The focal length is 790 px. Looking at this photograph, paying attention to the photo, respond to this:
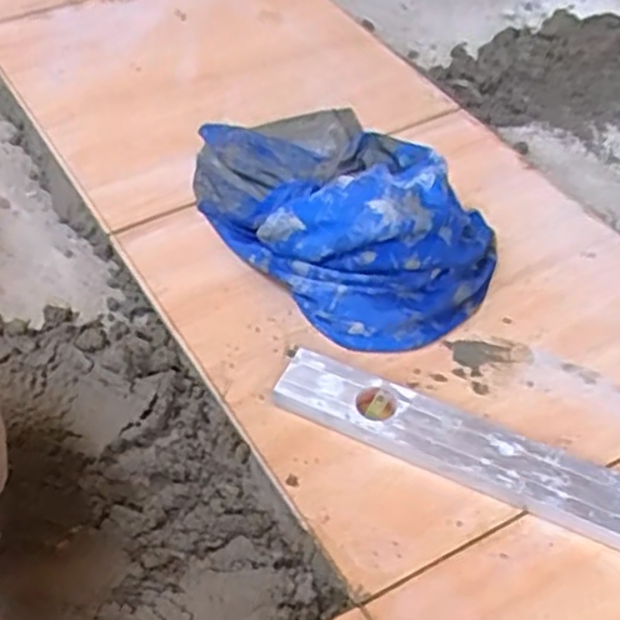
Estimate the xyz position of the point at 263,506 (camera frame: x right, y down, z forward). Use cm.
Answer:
(-3.3, 13.7, 53.8)

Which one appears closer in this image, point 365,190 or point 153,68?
point 365,190

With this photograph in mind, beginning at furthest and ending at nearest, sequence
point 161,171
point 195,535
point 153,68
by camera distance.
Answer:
point 153,68
point 161,171
point 195,535

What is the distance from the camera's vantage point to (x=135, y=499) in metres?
0.551

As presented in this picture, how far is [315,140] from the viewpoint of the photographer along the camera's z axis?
0.816 meters

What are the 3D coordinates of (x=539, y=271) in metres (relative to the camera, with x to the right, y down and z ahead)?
(0.195, -0.030, 0.704)

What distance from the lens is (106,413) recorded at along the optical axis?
1.951 feet

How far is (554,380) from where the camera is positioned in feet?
2.024

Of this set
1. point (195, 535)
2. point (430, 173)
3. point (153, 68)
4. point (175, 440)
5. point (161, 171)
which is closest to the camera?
point (195, 535)

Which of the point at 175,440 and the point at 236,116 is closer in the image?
the point at 175,440

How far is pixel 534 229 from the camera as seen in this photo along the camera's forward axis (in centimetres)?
74.3

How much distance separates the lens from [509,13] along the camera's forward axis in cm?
105.6

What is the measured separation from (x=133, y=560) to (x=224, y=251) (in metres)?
0.295

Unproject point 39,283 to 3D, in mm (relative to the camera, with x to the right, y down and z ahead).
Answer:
(-244, -24, 704)

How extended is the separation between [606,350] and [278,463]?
0.277 m

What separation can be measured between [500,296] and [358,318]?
0.139m

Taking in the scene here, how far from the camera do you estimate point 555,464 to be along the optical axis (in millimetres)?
545

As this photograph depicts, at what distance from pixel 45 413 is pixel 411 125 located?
477 mm

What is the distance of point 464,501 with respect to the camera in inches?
21.06

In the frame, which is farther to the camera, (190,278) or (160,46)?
(160,46)

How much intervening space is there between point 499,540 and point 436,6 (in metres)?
0.788

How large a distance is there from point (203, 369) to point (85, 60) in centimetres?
49.0

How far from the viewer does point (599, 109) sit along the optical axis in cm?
91.7
